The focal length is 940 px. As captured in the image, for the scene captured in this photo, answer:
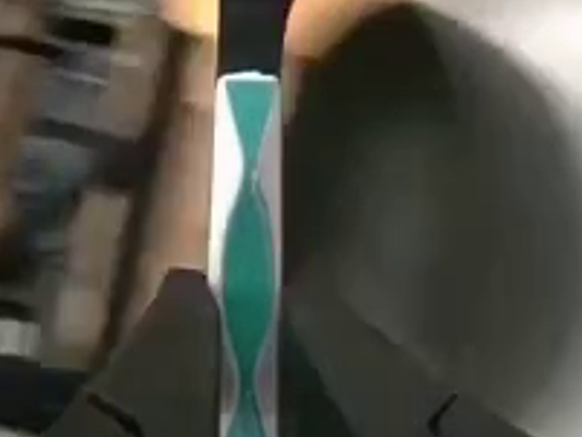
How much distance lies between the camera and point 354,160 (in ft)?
1.090

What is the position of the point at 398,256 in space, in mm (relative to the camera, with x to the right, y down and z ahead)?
(35, 13, 333)

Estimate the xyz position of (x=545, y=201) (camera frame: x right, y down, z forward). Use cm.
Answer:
(7.7, -0.6, 30.1)

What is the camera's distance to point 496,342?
0.312 meters

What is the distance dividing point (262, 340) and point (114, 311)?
0.635 meters

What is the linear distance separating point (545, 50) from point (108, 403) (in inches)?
10.74

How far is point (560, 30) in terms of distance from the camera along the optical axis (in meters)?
0.313

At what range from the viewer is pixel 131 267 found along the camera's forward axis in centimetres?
70.6

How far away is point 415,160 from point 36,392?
0.480 metres

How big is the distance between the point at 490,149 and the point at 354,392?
237 mm

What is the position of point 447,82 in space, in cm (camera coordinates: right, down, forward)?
(4.6, -4.2, 29.3)

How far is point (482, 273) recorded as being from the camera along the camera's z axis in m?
0.316

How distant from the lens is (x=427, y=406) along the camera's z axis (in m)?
0.076

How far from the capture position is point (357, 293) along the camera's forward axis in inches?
13.27

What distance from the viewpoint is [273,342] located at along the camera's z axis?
96mm

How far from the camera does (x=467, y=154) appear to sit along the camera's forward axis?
0.312 metres
